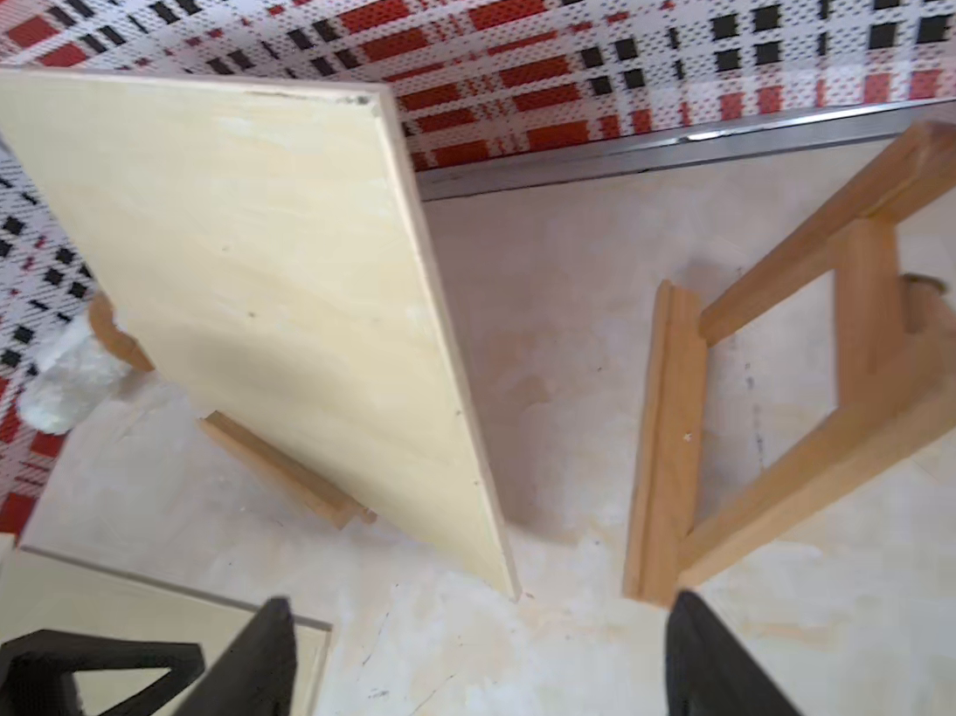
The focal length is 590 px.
**Question:** gap between jaw tips and the wooden strip seen at (931, 389)?
[A] 5.4 inches [B] 14.3 inches [C] 3.3 inches [D] 8.8 inches
**Answer:** A

